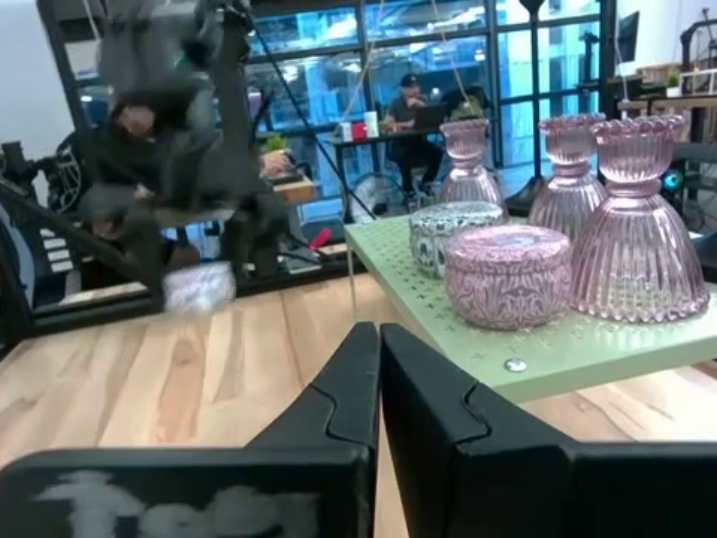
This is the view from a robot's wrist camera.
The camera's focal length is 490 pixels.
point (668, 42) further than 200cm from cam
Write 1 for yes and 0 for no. 1
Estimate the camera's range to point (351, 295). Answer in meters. around 0.670m
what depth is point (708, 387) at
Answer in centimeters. around 40.1cm
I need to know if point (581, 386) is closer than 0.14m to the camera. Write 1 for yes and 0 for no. 0
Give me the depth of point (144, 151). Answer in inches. around 15.2in
